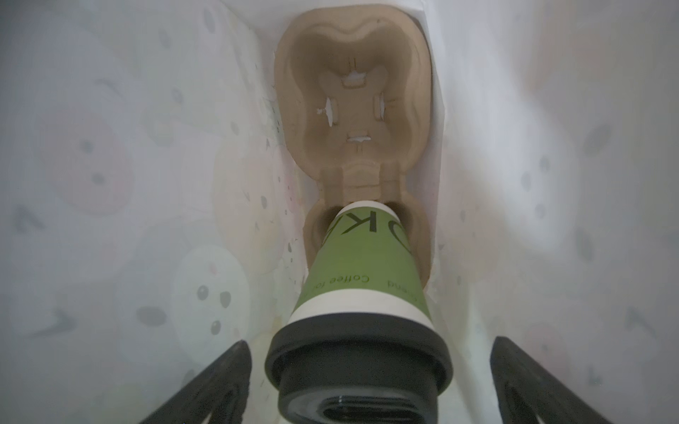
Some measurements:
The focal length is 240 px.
For the log: distance between the surface at (x=521, y=354) and the surface at (x=305, y=300) in inches? Number only. -> 3
depth from camera for the green paper cup at (x=361, y=265)
In inches, please. Number only. -> 5
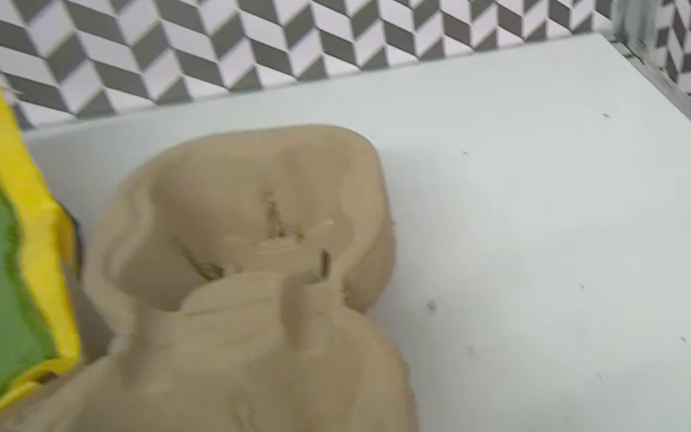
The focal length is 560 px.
For the log: distance between the tan pulp carrier at (x=250, y=359) and the surface at (x=575, y=183) in inches? Number only. -> 9
depth from camera for the surface at (x=572, y=374)
In inches, please. Number only. -> 9
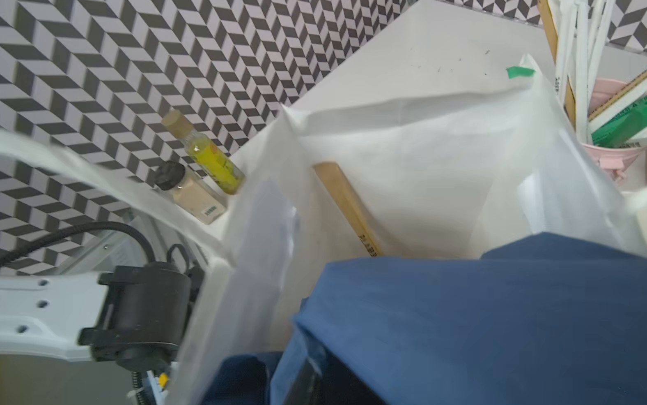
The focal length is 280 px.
For the log: distance between the yellow bottle at (x=214, y=158) and the surface at (x=482, y=48) in inches? Number only. -> 20
depth from camera for the yellow bottle at (x=214, y=158)
In inches, please. Number only. -> 17
